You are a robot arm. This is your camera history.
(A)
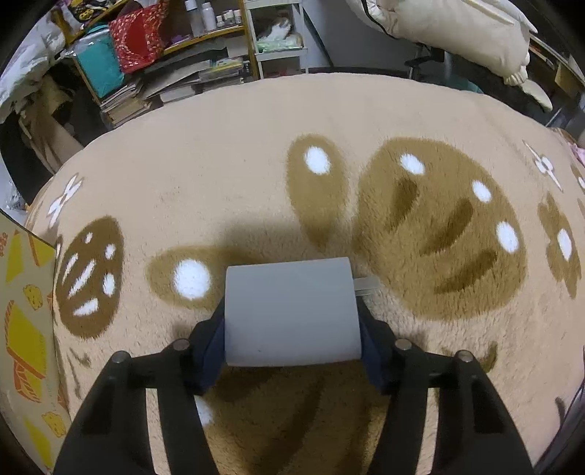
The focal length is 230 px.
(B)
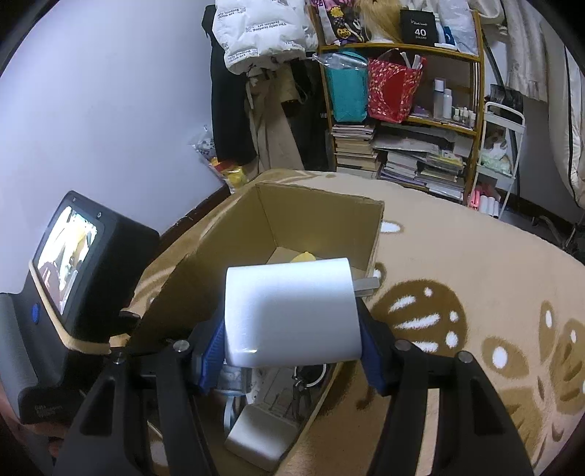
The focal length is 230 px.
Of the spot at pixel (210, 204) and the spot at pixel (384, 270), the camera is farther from the spot at pixel (210, 204).
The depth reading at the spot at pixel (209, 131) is 100 cm.
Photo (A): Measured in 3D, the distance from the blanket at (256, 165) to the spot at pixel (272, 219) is 5 cm.
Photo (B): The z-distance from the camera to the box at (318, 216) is 24 cm.
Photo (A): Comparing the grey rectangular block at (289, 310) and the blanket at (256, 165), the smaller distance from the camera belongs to the grey rectangular block.
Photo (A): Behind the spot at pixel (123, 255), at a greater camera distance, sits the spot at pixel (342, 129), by 4 cm.
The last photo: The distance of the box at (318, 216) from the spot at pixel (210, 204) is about 114 cm.
